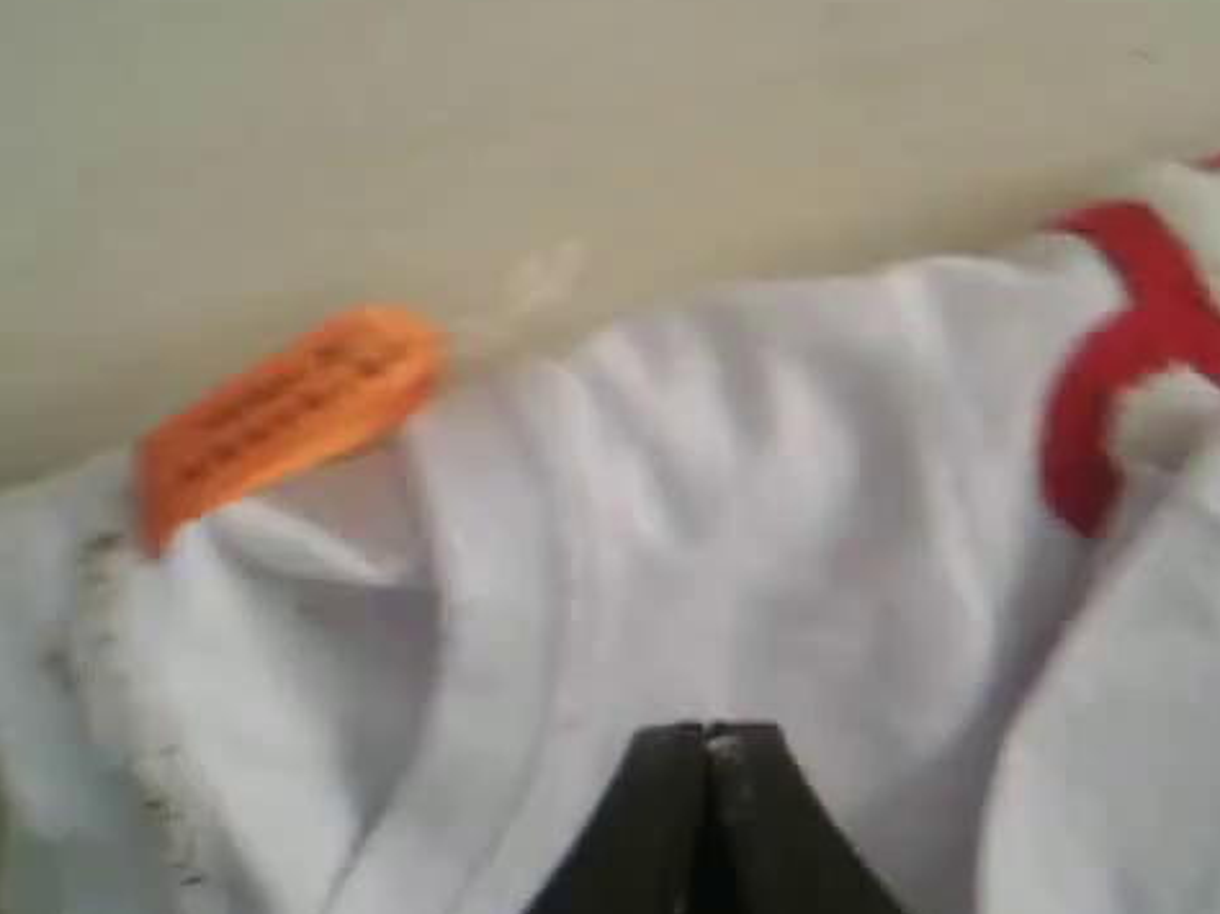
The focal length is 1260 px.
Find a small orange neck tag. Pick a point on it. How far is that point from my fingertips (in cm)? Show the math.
Where the fingertips would meet: at (708, 820), depth: about 12.0 cm
Small orange neck tag: at (286, 413), depth: about 18.1 cm
Forward = object depth - fingertip depth = 18.1 - 12.0 = 6.1 cm
Right of the fingertips: about -5.9 cm
Down from the fingertips: about -4.2 cm
Distance = sqrt(forward^2 + right^2 + down^2) = sqrt(6.1^2 + (-5.9)^2 + (-4.2)^2) = 9.5 cm
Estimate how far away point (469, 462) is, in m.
0.19
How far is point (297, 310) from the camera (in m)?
0.22
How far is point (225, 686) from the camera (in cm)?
18.3
